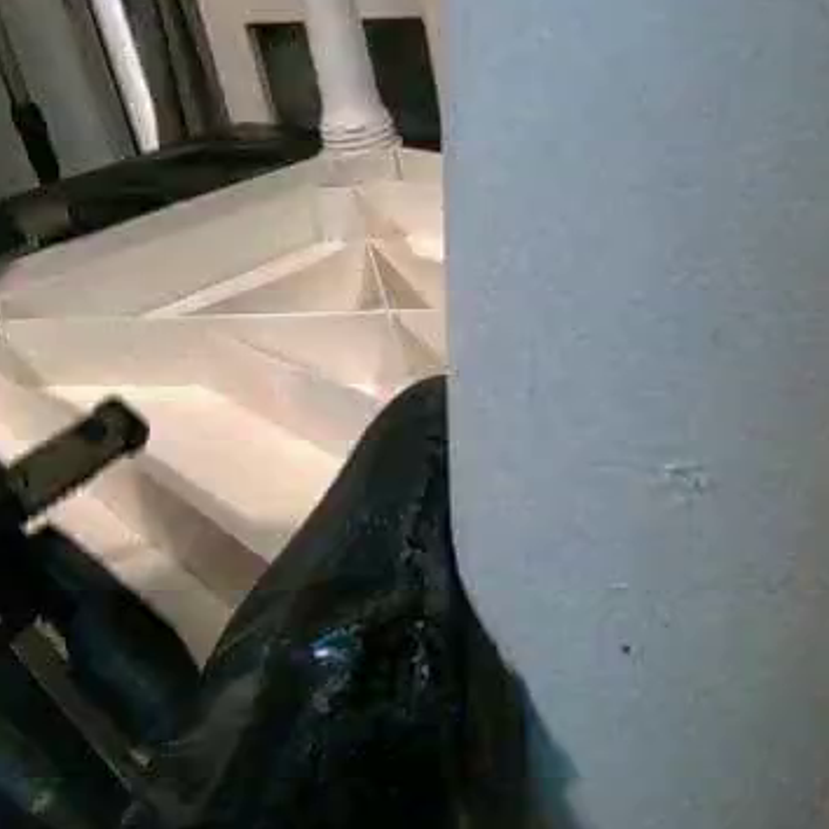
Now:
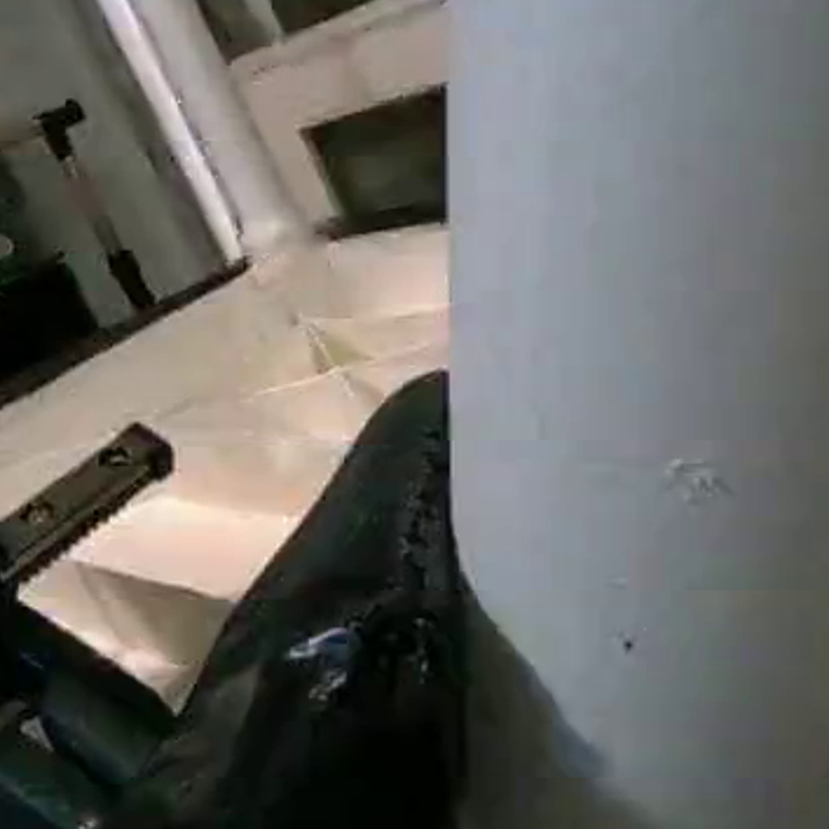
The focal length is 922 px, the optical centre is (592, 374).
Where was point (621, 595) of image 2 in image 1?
moved
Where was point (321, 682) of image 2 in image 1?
on the gripper
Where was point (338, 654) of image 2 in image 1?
on the gripper
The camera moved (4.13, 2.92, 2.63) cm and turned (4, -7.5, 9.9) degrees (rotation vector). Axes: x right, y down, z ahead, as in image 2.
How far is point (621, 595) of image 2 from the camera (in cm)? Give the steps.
Same point in image 1: it moved, so can't triangulate
Depth by eye ~ 6.0 cm
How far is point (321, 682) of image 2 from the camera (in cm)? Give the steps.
Same point in image 1: it moves with the camera, so can't triangulate
Depth by eye ~ 5.8 cm
